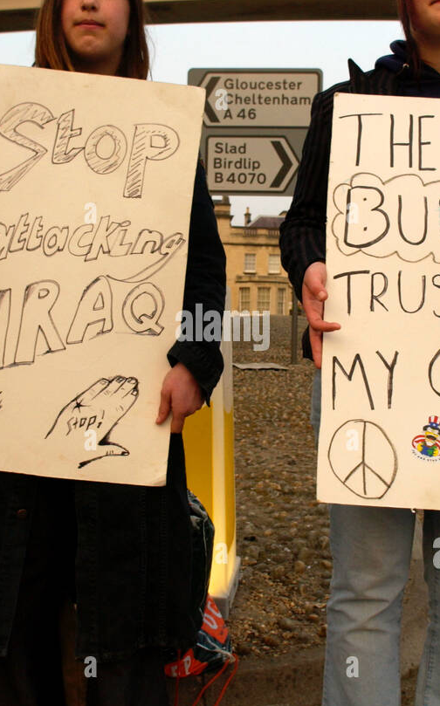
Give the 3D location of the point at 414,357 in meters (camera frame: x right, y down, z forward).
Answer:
(0.45, 0.01, 1.82)

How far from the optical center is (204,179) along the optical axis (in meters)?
2.12

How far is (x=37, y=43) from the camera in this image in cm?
206

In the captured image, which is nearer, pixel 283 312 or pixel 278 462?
pixel 278 462

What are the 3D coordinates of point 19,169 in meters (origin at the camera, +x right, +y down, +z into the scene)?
(-0.48, -0.44, 1.92)

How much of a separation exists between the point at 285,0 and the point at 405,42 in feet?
53.4

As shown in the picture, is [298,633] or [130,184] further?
[298,633]

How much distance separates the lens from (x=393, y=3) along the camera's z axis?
16209 mm

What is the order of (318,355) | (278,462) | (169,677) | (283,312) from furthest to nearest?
1. (283,312)
2. (278,462)
3. (169,677)
4. (318,355)

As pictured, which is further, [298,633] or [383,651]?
[298,633]

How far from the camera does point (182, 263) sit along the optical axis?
192 centimetres

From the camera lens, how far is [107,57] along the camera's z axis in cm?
209

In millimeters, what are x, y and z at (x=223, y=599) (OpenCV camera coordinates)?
(11, 895, 2850)

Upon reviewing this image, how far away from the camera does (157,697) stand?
1952mm

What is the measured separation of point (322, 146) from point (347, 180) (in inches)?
7.3

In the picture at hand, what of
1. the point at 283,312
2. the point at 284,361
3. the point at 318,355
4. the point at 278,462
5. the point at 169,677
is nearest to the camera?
the point at 318,355

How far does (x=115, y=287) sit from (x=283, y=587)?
1.85 meters

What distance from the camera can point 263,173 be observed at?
26.0ft

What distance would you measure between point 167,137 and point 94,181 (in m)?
0.21

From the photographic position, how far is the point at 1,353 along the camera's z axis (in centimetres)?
189

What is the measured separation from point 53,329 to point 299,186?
736 mm

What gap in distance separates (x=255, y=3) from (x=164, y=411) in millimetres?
17015

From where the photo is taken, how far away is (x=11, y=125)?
193 cm
